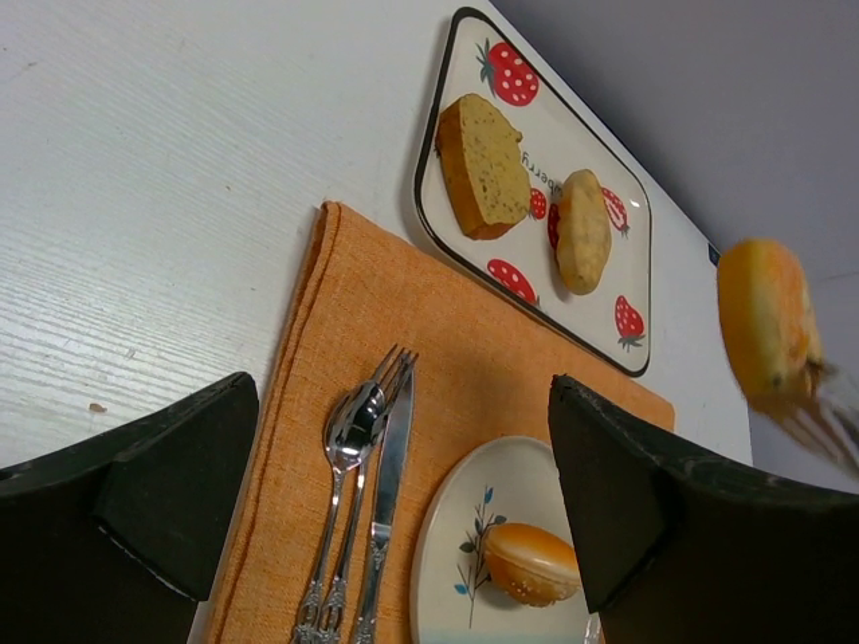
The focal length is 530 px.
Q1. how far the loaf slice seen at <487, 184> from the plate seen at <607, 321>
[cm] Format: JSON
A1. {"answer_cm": 22.6}

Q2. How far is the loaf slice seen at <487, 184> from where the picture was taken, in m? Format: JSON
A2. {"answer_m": 0.428}

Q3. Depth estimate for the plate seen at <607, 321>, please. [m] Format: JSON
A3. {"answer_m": 0.562}

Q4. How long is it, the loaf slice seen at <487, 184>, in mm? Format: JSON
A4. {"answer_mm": 118}

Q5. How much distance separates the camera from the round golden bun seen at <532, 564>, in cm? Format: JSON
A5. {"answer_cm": 33.1}

